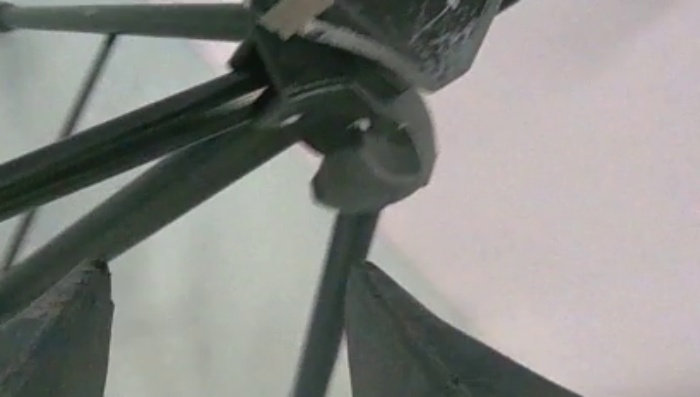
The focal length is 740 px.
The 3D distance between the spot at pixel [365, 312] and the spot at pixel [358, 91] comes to 6.7 centimeters.
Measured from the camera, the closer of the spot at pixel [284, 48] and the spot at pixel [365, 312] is the spot at pixel [365, 312].
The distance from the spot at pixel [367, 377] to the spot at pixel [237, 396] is 36.0 centimeters.
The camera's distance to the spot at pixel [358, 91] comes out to 17.8 centimeters.
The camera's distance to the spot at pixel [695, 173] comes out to 62.1 centimeters.
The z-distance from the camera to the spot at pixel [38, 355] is 9.0 centimeters.
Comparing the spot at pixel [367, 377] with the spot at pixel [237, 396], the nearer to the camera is the spot at pixel [367, 377].
